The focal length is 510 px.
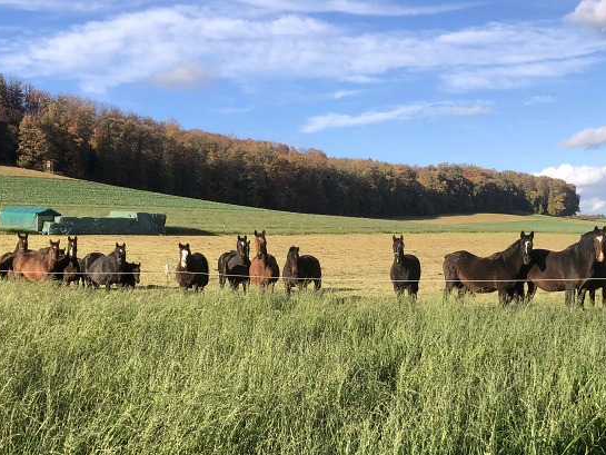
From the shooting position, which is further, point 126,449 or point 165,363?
point 165,363

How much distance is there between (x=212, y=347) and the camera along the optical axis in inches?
227

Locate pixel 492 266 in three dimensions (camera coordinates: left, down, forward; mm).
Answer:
(-4426, 913, 12078)

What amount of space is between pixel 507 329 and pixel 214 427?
4.47 meters

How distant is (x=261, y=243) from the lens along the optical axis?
13172mm

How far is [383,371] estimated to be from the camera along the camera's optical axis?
540cm

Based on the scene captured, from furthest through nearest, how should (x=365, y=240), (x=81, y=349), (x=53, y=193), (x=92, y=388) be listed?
(x=53, y=193), (x=365, y=240), (x=81, y=349), (x=92, y=388)

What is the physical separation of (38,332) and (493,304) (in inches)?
299

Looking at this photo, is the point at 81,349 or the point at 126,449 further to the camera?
the point at 81,349

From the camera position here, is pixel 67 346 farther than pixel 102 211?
No

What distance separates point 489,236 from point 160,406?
175 ft

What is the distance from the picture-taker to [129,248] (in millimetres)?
29129

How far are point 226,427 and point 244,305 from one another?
14.4 ft

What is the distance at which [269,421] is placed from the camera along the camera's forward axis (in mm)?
4057

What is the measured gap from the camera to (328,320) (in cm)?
742

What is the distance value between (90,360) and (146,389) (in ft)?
3.43

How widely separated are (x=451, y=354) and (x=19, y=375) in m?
4.39

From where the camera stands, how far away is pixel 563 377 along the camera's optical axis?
490cm

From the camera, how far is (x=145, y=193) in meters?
65.6

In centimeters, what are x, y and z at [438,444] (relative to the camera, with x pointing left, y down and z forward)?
(-101, 162, 384)

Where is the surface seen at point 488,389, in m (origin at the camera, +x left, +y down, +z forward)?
(-1.63, 1.43, 4.53)

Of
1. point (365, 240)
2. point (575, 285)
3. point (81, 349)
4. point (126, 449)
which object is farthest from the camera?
point (365, 240)

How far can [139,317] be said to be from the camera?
704cm
